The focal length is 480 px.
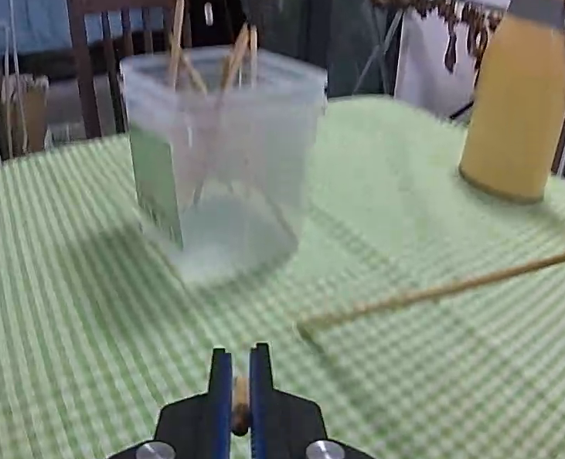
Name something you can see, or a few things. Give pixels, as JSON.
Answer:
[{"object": "clear plastic tub", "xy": [223, 171]}]

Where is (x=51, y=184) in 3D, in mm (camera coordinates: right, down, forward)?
(-302, -61, 570)

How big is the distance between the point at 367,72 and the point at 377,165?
7.888 feet

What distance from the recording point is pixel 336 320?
1.312ft

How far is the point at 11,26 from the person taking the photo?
2.549m

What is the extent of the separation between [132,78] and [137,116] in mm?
34

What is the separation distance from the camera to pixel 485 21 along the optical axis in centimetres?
208.6

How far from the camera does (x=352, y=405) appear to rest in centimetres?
32.3

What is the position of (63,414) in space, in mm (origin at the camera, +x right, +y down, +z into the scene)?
(-151, 130, 289)

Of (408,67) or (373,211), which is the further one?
(408,67)

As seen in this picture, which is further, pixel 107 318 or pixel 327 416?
pixel 107 318

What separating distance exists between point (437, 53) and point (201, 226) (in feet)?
9.694

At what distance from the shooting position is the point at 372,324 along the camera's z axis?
398mm

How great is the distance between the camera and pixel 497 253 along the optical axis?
0.508m

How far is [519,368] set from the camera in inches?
14.11

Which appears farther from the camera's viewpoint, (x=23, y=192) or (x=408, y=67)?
(x=408, y=67)

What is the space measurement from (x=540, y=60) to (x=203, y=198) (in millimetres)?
484

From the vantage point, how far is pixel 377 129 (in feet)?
2.669
